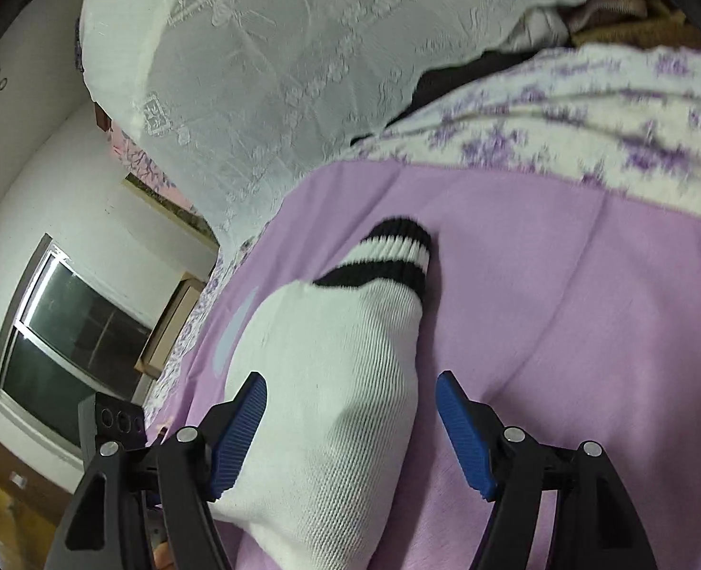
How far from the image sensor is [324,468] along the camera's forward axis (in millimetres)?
122

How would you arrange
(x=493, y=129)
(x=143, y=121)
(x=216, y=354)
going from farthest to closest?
1. (x=143, y=121)
2. (x=216, y=354)
3. (x=493, y=129)

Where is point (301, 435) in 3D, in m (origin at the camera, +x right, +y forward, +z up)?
(-0.028, 0.149, -0.085)

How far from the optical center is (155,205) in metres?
1.426

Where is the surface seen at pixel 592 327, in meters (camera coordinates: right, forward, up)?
(0.115, 0.103, -0.018)

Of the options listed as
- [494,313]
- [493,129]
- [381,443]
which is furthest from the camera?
[493,129]

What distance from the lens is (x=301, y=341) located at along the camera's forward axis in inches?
8.14

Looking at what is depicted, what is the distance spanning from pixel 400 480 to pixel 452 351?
3.10 inches

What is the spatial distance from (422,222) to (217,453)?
240 millimetres

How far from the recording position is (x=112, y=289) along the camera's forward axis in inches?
51.12

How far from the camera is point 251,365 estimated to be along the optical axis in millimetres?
244

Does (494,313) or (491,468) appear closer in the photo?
(491,468)

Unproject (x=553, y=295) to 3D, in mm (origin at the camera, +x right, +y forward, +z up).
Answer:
(107, 128, -4)

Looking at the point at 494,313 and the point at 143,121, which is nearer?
the point at 494,313

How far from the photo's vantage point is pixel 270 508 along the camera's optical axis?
12.8cm

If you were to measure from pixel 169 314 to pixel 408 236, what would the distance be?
1.662 meters

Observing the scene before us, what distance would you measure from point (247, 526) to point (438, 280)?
0.223 m

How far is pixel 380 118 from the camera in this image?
1.655ft

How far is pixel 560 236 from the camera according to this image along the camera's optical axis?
5.58 inches

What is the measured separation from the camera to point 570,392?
0.312 feet

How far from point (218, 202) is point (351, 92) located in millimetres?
617

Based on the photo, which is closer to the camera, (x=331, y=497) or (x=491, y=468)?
(x=491, y=468)

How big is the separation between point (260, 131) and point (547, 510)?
78.4 cm
